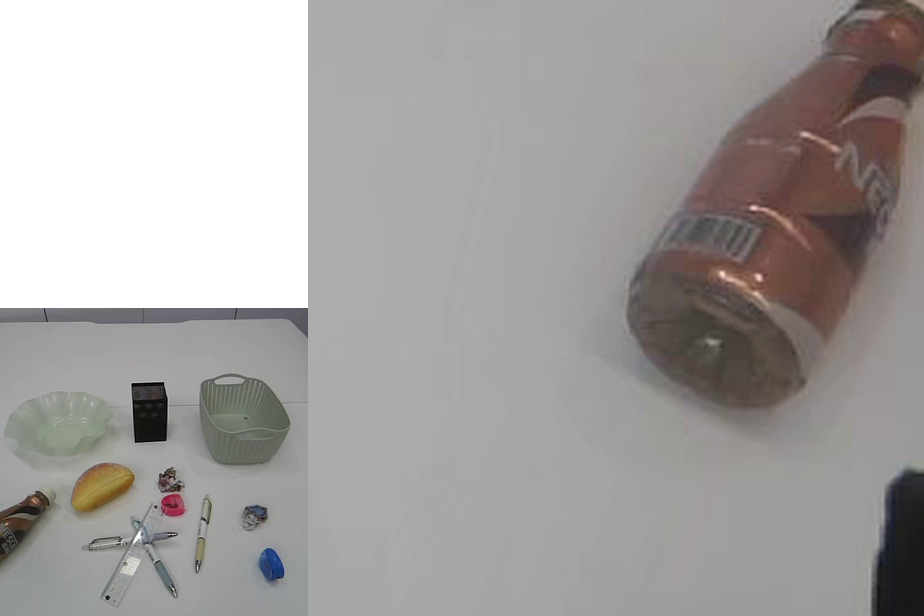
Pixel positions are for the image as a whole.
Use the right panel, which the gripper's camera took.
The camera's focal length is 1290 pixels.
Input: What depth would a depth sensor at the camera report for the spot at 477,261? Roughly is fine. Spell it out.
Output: forty-two centimetres
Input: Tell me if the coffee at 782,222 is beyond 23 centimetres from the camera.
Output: yes
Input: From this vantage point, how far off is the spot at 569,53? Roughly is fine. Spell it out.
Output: forty-eight centimetres
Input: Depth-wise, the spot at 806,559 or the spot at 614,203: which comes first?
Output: the spot at 806,559
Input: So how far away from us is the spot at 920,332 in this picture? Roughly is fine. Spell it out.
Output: forty-one centimetres
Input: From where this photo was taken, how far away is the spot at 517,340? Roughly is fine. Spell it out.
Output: forty-one centimetres
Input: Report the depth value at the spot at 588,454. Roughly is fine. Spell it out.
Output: thirty-nine centimetres
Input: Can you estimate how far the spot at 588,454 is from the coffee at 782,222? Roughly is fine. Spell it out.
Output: nine centimetres
